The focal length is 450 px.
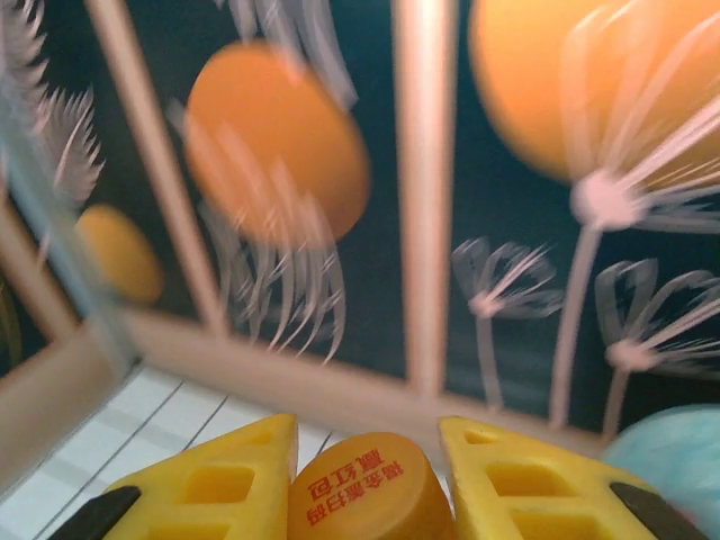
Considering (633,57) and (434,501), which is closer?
(434,501)

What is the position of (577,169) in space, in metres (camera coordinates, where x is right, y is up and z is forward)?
(0.180, 0.087, 0.365)

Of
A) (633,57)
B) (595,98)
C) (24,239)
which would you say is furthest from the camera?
(24,239)

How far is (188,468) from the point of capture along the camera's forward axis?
0.227 ft

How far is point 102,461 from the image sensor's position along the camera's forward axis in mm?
677

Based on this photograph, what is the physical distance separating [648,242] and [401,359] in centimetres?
31.6

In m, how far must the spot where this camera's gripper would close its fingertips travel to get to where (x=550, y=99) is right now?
0.34

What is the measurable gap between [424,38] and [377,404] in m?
0.49

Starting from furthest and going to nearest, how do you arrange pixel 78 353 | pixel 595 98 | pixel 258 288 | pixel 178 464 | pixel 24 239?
pixel 78 353 > pixel 24 239 > pixel 258 288 > pixel 595 98 > pixel 178 464

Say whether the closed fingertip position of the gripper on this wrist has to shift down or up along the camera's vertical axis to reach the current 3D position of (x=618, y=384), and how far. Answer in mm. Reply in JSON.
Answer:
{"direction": "down", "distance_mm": 81}

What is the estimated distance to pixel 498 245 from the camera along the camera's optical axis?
433 millimetres

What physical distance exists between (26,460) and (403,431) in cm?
59.2

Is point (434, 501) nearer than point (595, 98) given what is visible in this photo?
Yes

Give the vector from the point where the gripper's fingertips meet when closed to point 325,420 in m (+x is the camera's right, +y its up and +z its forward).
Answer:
(-0.056, -0.197, 0.612)

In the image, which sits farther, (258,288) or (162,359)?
(162,359)

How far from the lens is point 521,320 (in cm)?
47.0

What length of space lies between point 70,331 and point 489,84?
78.8 centimetres

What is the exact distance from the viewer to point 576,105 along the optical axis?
339 mm

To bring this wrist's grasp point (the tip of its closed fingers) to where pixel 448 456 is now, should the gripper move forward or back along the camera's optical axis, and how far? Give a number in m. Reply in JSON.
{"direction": "back", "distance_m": 0.019}

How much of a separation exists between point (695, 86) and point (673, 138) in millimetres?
37

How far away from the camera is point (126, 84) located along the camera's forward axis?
0.51 metres

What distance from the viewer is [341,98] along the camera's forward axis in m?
0.41

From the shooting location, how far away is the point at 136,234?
67.1 cm

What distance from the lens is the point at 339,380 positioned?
664 millimetres

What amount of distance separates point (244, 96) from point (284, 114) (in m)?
0.05

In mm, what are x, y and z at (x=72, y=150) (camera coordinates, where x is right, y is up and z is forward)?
(-406, 176, 623)

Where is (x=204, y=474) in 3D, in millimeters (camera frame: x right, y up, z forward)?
(-25, -32, 70)
